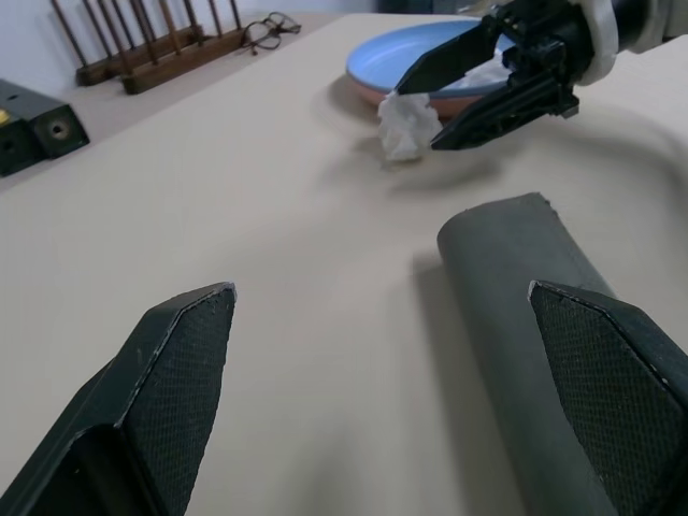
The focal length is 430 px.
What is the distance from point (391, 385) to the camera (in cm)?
17.5

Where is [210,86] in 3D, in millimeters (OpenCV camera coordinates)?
(-154, -203, 494)

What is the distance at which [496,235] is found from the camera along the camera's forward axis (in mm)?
193

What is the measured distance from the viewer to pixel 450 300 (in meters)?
0.208

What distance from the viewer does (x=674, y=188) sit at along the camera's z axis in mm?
256

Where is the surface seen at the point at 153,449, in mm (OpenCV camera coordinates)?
(-28, 28, 62)

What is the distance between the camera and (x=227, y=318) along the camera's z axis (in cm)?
9.8

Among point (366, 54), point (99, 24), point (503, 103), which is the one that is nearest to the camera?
point (503, 103)

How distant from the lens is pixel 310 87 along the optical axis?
0.451m

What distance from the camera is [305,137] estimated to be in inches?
14.22

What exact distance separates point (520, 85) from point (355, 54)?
23.6 centimetres

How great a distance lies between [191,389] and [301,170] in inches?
10.21

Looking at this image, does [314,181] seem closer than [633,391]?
No

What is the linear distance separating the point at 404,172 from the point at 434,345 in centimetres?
15.1

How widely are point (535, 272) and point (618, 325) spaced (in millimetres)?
105

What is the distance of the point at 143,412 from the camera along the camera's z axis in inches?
2.37

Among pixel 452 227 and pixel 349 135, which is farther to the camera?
pixel 349 135

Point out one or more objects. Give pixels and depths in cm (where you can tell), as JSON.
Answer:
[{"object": "pink plate", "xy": [371, 95], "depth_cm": 36.7}, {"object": "case", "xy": [536, 323]}]
